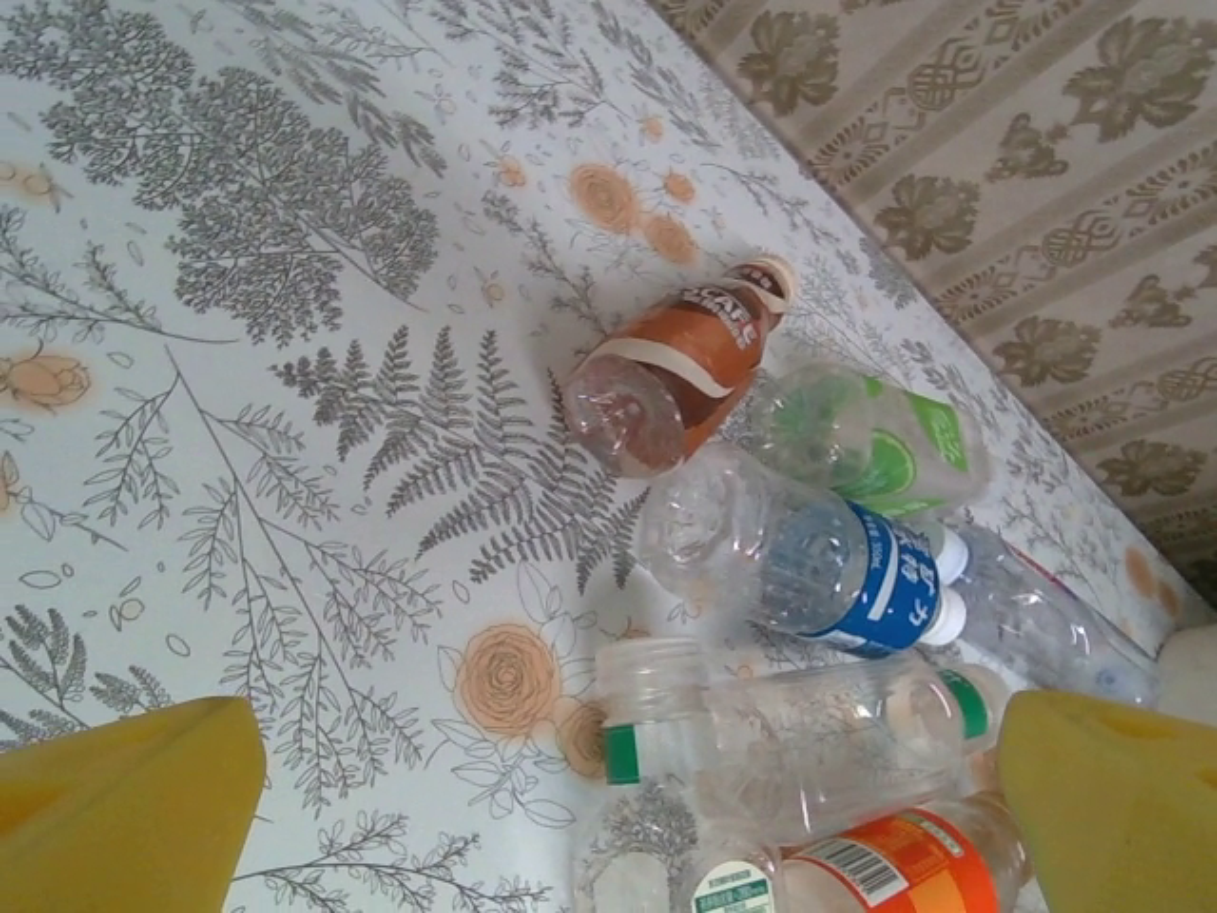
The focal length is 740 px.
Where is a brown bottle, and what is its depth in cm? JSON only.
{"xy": [643, 400], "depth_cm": 27.5}
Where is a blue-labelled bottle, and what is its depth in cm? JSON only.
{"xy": [757, 543], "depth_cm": 27.6}
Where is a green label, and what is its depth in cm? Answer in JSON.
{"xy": [618, 737], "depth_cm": 25.0}
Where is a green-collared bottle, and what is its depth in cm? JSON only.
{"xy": [670, 845], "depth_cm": 28.2}
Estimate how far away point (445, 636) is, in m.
0.26
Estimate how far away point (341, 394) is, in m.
0.27
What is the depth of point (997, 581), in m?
0.37
